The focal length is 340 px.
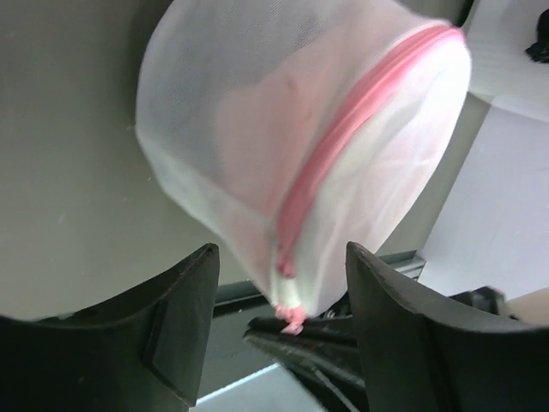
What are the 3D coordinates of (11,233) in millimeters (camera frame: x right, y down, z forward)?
(-160, 16, 198)

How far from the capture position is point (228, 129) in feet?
0.532

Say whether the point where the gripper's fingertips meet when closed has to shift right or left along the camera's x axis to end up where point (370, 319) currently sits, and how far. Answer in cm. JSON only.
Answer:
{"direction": "right", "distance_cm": 2.8}

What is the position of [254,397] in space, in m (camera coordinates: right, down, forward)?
(-0.036, 0.283, 0.493)

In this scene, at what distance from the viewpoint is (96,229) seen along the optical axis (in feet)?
0.763

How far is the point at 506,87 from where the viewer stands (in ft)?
1.357

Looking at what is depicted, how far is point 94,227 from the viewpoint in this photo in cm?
23.1

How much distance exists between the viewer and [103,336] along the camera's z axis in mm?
54

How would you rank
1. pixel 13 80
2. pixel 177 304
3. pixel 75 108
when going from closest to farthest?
pixel 177 304, pixel 13 80, pixel 75 108

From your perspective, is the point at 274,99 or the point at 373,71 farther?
the point at 274,99

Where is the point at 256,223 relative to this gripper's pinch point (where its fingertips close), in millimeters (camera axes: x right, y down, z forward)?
(-11, -12, 1)

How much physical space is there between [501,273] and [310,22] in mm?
765

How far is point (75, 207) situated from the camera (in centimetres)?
21.6

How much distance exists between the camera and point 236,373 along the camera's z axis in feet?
1.405

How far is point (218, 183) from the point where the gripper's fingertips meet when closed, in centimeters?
4.5

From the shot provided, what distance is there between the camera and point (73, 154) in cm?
20.3

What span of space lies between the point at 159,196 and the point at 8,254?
99 mm

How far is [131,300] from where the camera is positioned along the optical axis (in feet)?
0.272

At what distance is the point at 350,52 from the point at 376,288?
0.093 m

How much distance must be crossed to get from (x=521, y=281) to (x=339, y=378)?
2.289 feet

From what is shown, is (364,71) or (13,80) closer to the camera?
(364,71)

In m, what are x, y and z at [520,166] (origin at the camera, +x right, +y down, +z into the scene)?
(0.494, -0.083, 0.678)

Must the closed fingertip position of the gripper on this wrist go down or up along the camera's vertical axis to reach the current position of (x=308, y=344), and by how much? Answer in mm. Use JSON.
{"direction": "down", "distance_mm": 52}

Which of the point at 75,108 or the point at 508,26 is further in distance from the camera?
the point at 508,26

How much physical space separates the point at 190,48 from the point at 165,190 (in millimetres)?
108

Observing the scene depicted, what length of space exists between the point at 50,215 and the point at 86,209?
0.068 feet

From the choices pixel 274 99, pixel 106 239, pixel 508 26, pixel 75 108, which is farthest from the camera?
pixel 508 26
